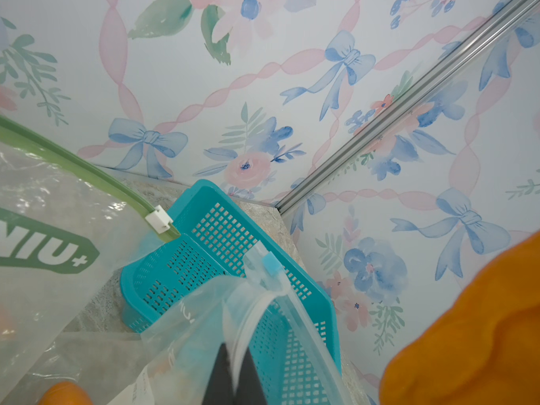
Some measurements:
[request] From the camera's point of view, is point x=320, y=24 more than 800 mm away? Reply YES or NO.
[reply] NO
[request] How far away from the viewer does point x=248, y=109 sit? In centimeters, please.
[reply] 51.9
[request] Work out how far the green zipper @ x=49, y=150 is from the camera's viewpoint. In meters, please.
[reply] 0.115
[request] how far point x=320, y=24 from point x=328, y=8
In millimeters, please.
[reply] 22
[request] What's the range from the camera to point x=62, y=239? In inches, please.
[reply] 5.1
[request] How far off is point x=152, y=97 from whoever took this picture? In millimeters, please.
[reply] 407
